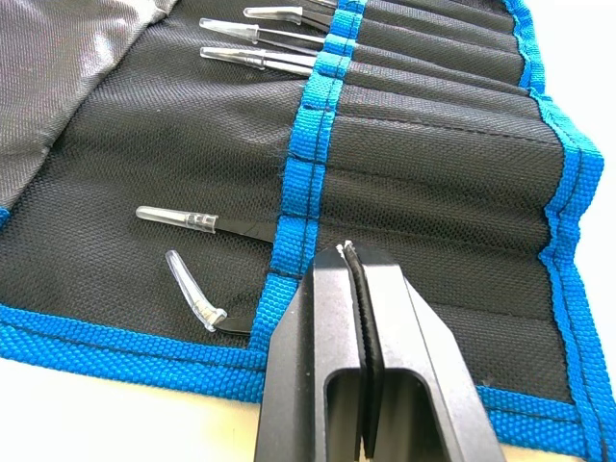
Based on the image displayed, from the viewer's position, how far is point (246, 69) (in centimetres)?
14.0

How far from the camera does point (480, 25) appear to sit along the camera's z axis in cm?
17.5

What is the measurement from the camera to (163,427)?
84 millimetres

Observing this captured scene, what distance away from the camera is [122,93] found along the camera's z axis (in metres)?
0.129

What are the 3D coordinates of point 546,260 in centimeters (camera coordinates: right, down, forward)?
(7.0, 0.9, 11.0)

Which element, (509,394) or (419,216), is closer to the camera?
(509,394)

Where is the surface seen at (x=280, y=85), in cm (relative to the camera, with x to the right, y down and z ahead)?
(-1.0, -5.0, 13.1)

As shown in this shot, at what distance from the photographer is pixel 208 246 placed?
0.351 ft

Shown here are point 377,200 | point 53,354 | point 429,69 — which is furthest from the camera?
point 429,69

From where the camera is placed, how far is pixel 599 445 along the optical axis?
8.3 centimetres

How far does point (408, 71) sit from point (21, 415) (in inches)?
6.08

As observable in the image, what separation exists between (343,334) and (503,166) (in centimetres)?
7.6

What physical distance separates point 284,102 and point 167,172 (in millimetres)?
44

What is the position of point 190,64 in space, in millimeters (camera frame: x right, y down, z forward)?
(-45, -61, 140)

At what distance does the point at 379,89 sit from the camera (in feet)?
0.430

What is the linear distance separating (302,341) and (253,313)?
3.7 centimetres

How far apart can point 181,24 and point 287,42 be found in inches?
1.78

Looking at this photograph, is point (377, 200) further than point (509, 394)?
Yes

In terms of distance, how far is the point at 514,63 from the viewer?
15.4 centimetres

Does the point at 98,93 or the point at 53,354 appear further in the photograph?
the point at 98,93

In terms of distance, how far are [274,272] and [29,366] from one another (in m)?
0.062

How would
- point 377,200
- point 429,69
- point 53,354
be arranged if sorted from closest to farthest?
point 53,354 → point 377,200 → point 429,69

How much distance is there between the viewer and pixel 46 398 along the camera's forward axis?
0.085 metres
